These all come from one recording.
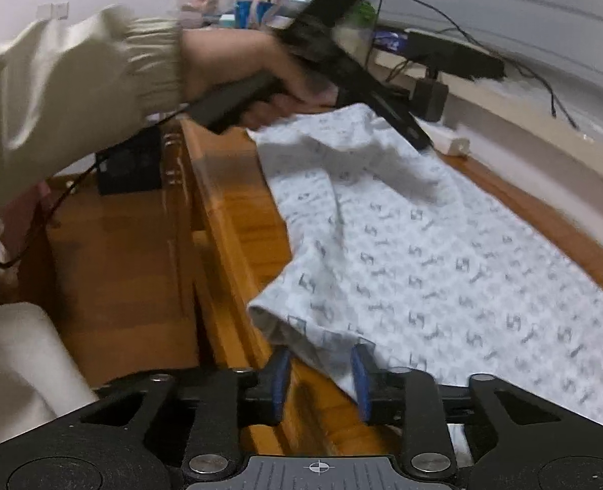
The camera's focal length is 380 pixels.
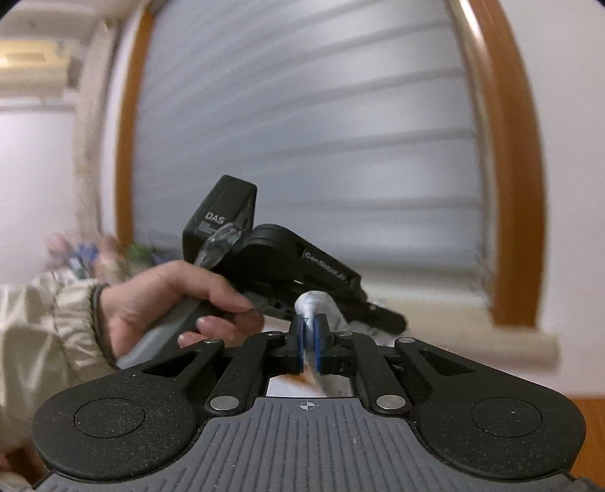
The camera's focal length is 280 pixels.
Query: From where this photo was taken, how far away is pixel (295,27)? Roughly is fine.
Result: 22 in.
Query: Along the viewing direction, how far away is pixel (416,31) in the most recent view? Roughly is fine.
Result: 17 in.
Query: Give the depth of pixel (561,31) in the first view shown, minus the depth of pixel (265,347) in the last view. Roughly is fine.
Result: 13 in.
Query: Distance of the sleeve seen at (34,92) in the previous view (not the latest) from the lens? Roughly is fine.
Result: 9 in.
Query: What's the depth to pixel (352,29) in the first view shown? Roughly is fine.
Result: 27 in.
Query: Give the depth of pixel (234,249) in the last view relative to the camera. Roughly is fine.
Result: 8 in.
